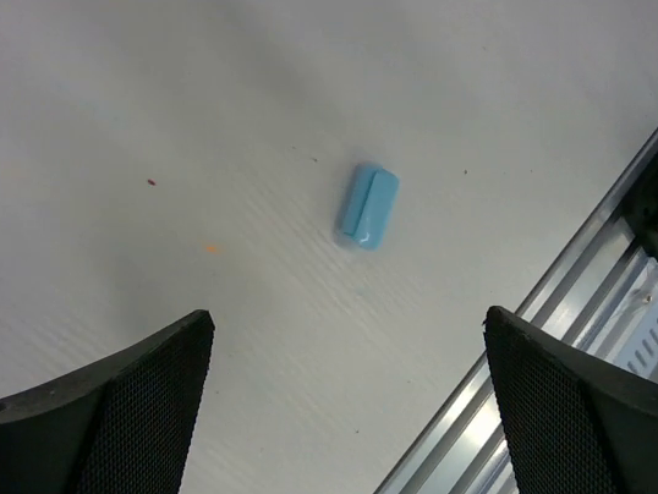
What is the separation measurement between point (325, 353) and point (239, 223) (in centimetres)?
8.4

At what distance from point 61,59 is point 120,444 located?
0.188m

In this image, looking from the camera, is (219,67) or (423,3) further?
(423,3)

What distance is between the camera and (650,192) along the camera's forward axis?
0.336 m

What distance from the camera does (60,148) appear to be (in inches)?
8.47

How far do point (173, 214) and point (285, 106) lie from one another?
0.079 meters

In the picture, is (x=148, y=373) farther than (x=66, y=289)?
No

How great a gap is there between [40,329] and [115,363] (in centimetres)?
13.9

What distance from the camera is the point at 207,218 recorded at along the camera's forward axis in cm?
23.7

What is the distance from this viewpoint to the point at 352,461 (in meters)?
0.267

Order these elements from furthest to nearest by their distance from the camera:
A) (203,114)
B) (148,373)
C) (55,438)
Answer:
(203,114) → (148,373) → (55,438)

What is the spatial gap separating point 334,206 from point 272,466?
0.467 ft

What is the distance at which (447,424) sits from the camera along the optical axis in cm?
28.8

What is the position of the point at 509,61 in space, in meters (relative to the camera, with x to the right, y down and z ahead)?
(0.114, -0.118, 0.300)

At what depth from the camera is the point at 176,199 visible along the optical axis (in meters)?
0.232

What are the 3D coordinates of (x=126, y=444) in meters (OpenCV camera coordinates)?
(-0.040, 0.039, 0.094)

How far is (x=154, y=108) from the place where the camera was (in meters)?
0.228

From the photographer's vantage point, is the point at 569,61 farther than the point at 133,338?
Yes

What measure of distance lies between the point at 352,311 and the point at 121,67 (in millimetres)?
165

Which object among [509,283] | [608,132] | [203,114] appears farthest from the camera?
[608,132]

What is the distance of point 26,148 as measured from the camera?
0.691ft

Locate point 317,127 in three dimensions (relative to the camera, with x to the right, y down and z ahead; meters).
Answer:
(-0.006, -0.063, 0.256)

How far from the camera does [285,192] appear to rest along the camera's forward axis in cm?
25.1
